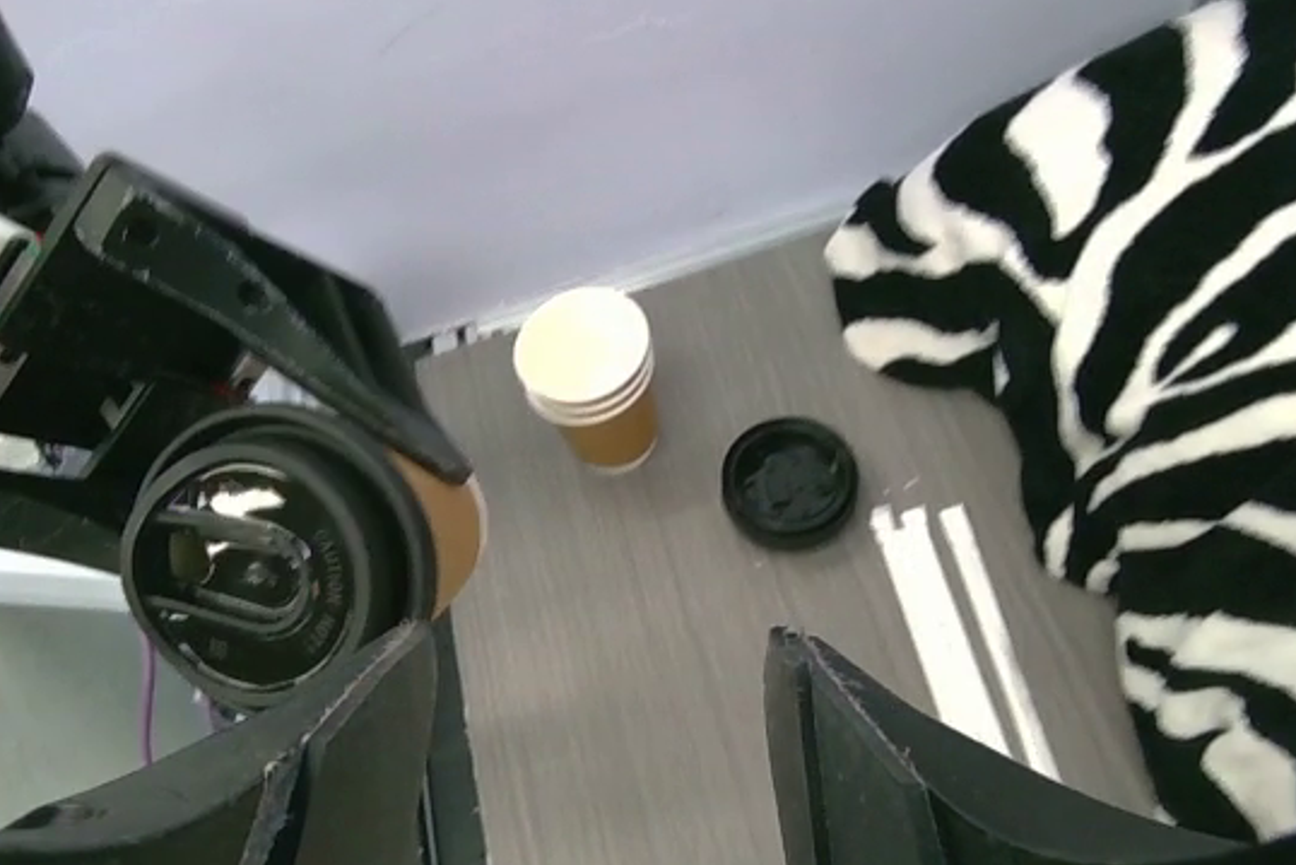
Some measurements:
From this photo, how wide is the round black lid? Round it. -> Approximately 9 cm
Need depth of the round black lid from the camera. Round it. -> Approximately 64 cm
